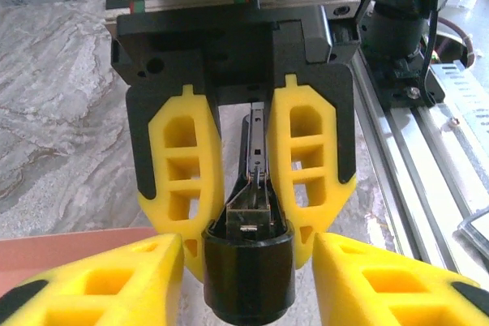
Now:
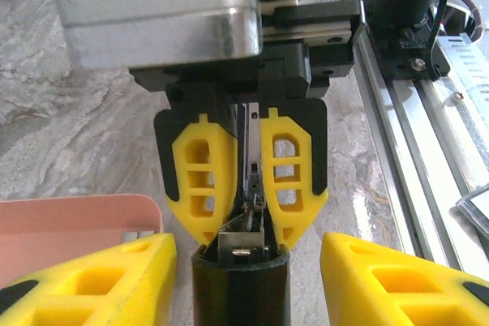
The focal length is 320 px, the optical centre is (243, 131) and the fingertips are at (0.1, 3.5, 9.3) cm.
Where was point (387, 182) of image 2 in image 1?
[389, 208]
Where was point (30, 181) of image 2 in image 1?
[50, 217]
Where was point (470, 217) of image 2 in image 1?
[472, 241]
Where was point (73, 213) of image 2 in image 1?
[90, 247]
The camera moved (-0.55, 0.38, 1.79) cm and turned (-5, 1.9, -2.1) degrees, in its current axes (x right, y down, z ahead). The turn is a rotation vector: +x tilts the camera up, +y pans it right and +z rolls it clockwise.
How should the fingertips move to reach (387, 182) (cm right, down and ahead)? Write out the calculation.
Match in image 1: (389, 208)
Lens distortion: small
With the camera's turn undone = (389, 208) rotated by (5, -1.9, 2.1) degrees = (372, 183)
Shift in x = 372 - 387 = -15 px
Pixels from centre = 372 - 243 = 129 px
Depth = (focal length · move right - pixels from centre · move ahead) / shift = (320 · (-0.55) - 129 · 1.79) / (-15) = (-176 - 230.91) / (-15) = -406.91 / (-15) = 27.1 cm
Right of the camera = (x - centre x) · depth / focal length = (387 - 243) · 27.1 / 320 = 12.2 cm
Down from the camera = (y - centre y) · depth / focal length = (182 - 131) · 27.1 / 320 = 4.3 cm
Offset = (right, down, depth) - fingertips = (12.2, 4.3, 27.1) - (0.1, 3.5, 9.3) = (12.1, 0.8, 17.8) cm
Would closing now pinch that exact spot? no
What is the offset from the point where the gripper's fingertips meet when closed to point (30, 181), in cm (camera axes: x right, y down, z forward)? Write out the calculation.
Match in image 1: (50, 217)
Lens distortion: small
With the camera's turn undone = (50, 217) rotated by (5, -1.9, 2.1) degrees = (36, 182)
Shift in x = 36 - 30 = 6 px, too small to triangulate
Estimated depth ≈ 28.1 cm
Right of the camera ≈ -19.0 cm
Down from the camera ≈ 4.4 cm
Offset = (right, down, depth) - fingertips = (-19.0, 4.4, 28.1) - (0.1, 3.5, 9.3) = (-19.1, 0.9, 18.8) cm
Would closing now pinch that exact spot? no
